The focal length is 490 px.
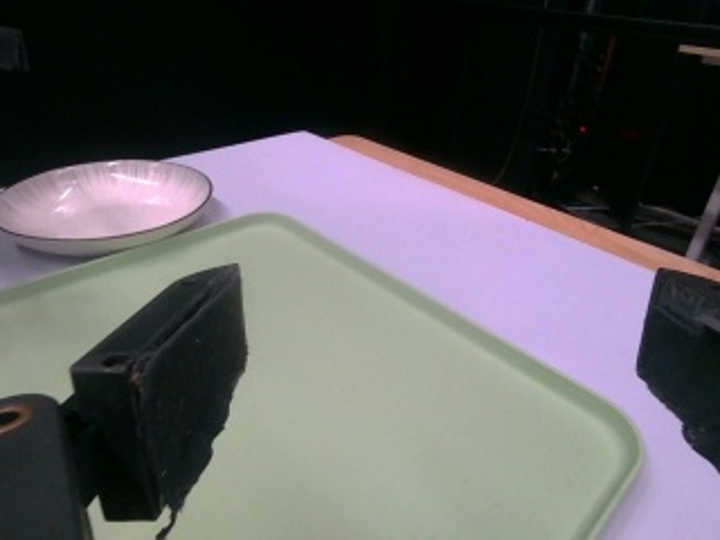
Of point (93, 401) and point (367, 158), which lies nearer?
point (93, 401)

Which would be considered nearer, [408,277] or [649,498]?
[649,498]

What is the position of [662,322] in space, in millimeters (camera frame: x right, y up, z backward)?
(50, -9, -77)

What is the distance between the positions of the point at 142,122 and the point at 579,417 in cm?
91.2

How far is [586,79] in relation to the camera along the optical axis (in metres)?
1.945

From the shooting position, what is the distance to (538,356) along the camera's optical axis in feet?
1.102

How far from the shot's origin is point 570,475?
0.252 m

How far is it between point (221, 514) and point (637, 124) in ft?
7.082

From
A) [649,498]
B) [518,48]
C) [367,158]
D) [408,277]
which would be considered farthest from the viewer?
[518,48]

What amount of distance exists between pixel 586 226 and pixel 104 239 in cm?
48.9

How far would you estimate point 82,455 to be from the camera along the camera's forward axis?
67 millimetres

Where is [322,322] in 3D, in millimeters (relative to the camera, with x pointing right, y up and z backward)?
(-26, -39, -360)

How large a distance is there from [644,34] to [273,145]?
2.975 ft

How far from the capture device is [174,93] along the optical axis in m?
0.959

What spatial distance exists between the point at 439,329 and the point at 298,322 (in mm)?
103

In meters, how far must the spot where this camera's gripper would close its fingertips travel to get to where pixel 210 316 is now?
0.050

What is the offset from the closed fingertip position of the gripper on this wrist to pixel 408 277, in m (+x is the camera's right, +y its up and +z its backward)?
(0.026, 0.000, -0.307)

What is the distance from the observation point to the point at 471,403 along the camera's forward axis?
29.5 cm

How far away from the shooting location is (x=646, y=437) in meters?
0.276

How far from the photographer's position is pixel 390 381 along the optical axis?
311 millimetres

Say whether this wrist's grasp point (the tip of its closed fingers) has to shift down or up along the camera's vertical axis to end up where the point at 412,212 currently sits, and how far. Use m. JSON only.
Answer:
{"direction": "up", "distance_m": 0.069}

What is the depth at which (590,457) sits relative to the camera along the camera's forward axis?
26.1cm

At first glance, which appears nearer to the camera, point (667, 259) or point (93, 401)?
point (93, 401)

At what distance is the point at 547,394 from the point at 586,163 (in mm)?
2068

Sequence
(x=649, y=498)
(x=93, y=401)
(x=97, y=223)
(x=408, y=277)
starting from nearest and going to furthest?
(x=93, y=401) → (x=649, y=498) → (x=408, y=277) → (x=97, y=223)

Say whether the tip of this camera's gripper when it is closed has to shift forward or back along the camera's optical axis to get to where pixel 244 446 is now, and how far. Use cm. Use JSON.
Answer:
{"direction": "forward", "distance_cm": 15.7}

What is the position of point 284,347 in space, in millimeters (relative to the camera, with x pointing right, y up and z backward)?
(-50, -53, -337)
